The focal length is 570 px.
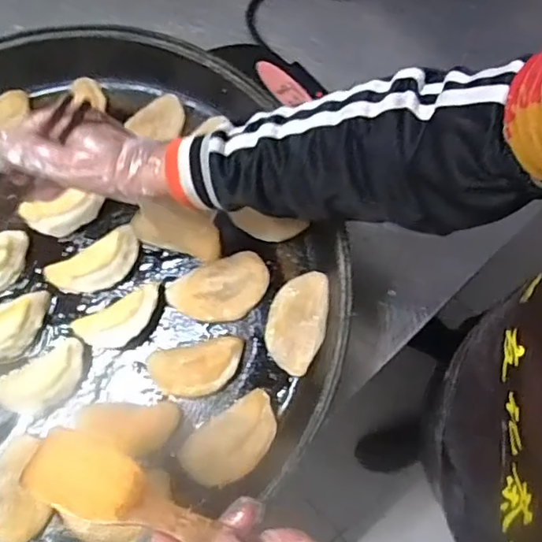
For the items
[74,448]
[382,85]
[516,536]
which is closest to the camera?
[516,536]

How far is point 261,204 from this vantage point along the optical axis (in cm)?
42.9

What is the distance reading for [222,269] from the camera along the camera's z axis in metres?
0.574

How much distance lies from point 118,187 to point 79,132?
0.051 metres

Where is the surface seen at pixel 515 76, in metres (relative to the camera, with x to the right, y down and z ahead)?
(0.132, -0.105, 0.306)

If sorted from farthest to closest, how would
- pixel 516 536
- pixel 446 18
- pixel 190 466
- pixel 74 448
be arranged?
pixel 446 18 → pixel 190 466 → pixel 74 448 → pixel 516 536

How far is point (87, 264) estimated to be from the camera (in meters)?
0.575

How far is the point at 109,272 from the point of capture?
582mm

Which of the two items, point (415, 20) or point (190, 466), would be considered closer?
point (190, 466)

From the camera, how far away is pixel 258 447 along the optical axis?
1.741 feet

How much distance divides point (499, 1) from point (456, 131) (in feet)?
2.435

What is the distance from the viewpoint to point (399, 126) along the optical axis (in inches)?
14.53

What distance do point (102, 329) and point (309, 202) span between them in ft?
0.894

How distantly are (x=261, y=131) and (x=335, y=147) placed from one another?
0.183 ft

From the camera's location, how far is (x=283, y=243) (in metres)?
0.584

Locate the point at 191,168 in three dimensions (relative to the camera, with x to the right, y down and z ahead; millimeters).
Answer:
(-60, -77, 430)

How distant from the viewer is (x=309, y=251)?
577mm

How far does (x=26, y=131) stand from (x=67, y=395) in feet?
0.845

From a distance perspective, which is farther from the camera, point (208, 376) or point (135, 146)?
point (208, 376)

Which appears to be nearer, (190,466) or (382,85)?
(382,85)

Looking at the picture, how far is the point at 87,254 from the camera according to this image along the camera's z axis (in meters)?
0.574

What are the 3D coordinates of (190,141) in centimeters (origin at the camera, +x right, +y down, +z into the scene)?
(-6.1, -9.8, 42.9)

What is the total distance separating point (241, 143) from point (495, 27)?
0.741 m
